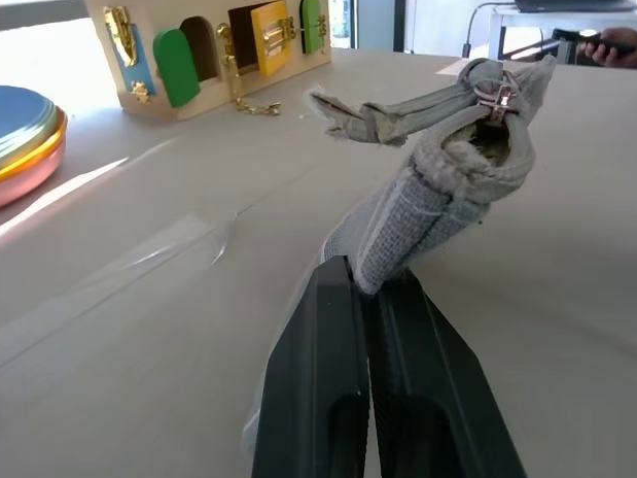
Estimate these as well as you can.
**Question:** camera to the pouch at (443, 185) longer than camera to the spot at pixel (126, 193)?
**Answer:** no

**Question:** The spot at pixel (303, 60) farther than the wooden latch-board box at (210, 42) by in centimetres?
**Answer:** around 11.4 cm

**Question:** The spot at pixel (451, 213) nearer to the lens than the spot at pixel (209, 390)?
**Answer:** yes

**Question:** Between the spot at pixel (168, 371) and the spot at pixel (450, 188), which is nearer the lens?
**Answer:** the spot at pixel (450, 188)

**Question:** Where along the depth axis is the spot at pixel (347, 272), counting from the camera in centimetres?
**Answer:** around 7.8 cm

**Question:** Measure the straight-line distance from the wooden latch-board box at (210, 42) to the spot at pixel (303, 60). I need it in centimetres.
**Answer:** around 15.4 cm

